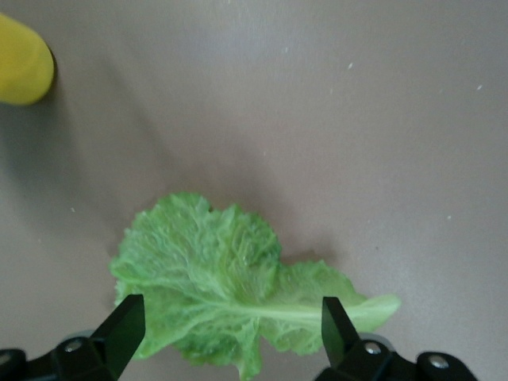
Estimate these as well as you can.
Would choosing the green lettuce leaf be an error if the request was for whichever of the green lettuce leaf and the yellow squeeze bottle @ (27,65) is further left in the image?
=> yes
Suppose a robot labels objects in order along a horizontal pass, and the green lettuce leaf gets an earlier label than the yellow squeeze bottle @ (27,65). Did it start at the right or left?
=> right
